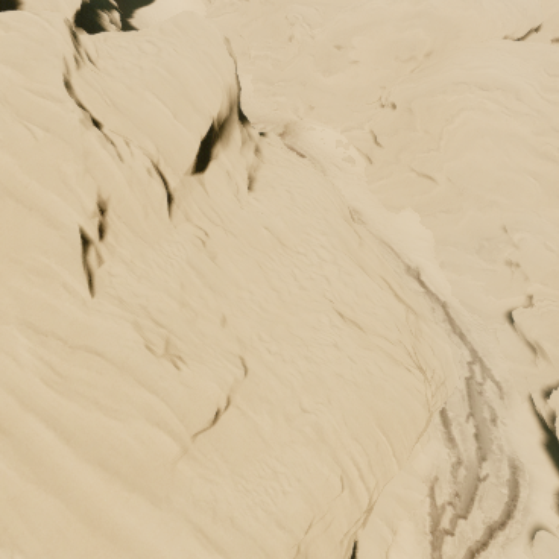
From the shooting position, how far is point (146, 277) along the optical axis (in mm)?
15158

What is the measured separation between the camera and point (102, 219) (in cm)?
1508

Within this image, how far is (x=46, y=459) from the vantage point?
12099mm

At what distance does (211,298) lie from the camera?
53.5ft

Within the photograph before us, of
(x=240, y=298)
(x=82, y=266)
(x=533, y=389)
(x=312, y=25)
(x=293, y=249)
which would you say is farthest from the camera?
(x=312, y=25)

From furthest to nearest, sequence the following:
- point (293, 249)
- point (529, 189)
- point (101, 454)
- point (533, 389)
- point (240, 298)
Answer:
point (529, 189) > point (533, 389) > point (293, 249) > point (240, 298) > point (101, 454)

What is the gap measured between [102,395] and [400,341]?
11.6m

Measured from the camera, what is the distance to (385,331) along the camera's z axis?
1935cm

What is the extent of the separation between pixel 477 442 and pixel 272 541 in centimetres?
1606

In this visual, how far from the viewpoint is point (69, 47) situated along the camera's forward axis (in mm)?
16271

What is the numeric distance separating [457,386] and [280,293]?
13.7 meters

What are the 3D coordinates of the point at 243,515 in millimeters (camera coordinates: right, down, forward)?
(-985, 5930, 13024)

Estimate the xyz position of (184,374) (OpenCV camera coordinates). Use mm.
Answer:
(-2614, 2499, 13245)

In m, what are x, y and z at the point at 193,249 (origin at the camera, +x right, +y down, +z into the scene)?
(-3.06, -1.10, 16.83)

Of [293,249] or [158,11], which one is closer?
[293,249]

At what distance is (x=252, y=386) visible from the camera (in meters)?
14.6

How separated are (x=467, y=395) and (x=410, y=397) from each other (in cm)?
1121

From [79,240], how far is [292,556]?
1032 cm

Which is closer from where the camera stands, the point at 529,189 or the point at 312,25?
the point at 529,189

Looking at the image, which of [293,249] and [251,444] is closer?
[251,444]

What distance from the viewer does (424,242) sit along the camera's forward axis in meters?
33.0

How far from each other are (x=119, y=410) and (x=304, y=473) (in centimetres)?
545

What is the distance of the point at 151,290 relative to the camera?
585 inches
